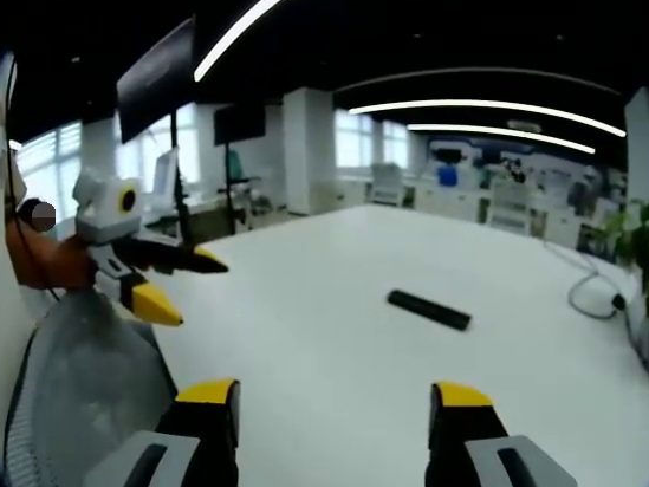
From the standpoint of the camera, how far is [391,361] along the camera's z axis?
0.932 ft

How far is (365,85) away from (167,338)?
540.3 cm

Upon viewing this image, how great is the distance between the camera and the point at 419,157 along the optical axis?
469.0 centimetres

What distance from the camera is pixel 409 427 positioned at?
0.616 feet

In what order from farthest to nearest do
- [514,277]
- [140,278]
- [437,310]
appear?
[514,277]
[437,310]
[140,278]

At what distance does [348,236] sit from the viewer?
2.633 ft

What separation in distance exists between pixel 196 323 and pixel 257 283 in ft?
0.55

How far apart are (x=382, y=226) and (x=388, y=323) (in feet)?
2.01

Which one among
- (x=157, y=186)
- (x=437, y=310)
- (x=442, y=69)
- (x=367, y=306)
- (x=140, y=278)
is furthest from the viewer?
(x=442, y=69)

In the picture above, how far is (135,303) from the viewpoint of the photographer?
0.507 ft

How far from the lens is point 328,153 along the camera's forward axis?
14.743 ft

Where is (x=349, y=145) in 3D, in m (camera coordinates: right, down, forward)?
(0.482, -1.952, 4.718)

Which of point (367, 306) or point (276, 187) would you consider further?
point (276, 187)

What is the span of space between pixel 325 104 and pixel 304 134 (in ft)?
2.69

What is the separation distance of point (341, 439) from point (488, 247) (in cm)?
74.1

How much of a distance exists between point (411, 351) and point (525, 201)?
2650 millimetres

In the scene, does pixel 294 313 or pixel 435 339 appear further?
pixel 294 313

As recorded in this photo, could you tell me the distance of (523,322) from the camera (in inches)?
12.57

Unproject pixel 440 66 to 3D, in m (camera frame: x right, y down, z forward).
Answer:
(1.858, -2.970, 3.046)

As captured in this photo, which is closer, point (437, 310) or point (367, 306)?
point (437, 310)

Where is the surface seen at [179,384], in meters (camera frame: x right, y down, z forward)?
(-0.182, 0.170, 0.235)

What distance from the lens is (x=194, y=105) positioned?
3365mm

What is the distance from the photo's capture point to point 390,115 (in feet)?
16.01
